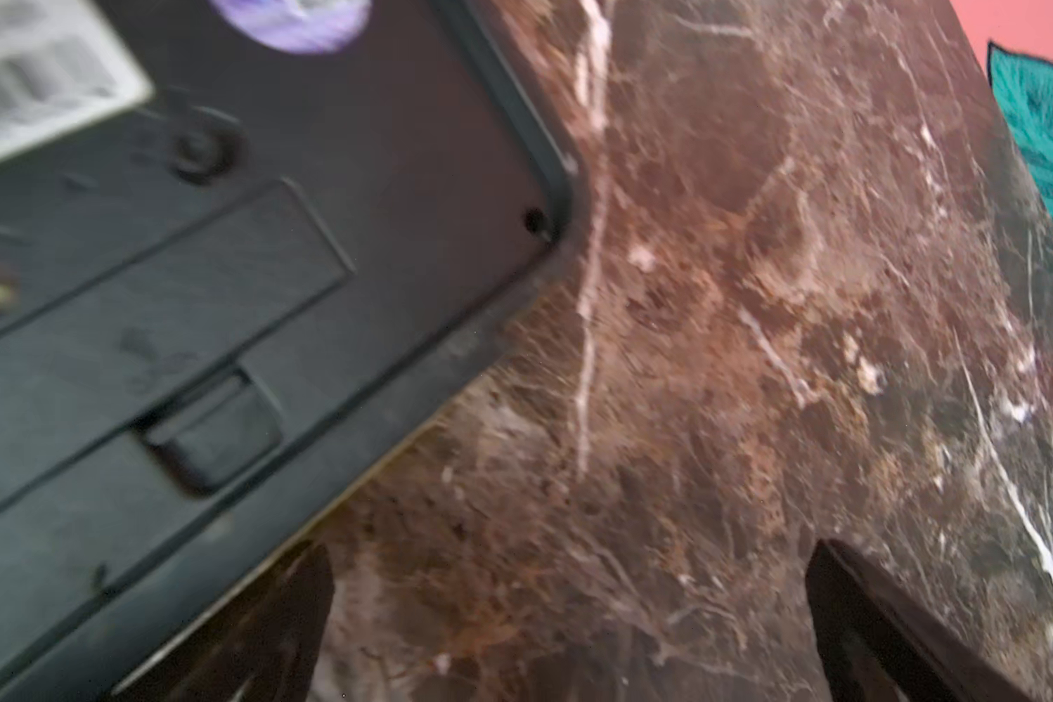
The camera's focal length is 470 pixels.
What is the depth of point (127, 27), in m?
0.076
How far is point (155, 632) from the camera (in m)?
0.065
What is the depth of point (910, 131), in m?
0.208
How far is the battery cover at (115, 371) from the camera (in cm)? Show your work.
True span ≈ 1.8 cm
Endpoints: (69, 302), (143, 413)
Apparent span = √((143 − 69)² + (413 − 302)²) = 133 px
Depth = focal length × true span ÷ apparent span = 470 × 1.8 ÷ 133 = 6.4 cm
